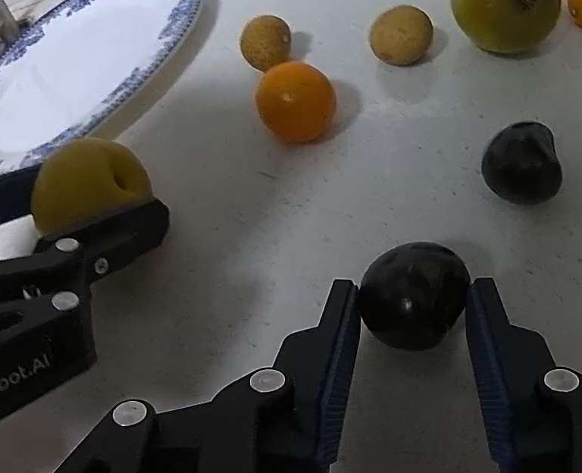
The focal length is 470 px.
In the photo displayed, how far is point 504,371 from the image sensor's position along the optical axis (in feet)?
0.251

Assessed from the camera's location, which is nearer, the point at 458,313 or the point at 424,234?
the point at 458,313

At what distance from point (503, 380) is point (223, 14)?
26.3 centimetres

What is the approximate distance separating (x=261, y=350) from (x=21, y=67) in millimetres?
313

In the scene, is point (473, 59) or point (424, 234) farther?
point (473, 59)

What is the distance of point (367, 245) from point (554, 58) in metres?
0.122

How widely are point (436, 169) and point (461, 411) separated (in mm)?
86

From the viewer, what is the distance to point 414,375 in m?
0.128

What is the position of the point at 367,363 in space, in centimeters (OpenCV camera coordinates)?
(2.1, 3.8, 13.5)

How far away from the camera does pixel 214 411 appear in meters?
0.075

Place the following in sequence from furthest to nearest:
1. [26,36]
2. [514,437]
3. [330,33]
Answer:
[26,36], [330,33], [514,437]

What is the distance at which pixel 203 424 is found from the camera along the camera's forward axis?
0.078 metres

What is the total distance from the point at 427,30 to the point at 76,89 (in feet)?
0.704

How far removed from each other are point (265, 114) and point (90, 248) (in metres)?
0.084

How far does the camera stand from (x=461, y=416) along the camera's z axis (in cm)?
11.8

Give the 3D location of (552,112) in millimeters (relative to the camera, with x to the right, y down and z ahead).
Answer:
(102, -48, 159)

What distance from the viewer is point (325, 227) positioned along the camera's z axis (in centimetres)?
16.4

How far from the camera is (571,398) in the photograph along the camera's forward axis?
0.065 m

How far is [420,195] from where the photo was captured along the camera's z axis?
6.22 inches

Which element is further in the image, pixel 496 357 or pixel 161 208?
pixel 161 208

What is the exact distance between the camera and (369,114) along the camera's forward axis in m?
0.185

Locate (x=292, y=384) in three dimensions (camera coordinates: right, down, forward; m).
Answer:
(-0.001, 0.027, 0.082)

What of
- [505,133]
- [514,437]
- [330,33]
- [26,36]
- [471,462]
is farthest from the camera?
[26,36]
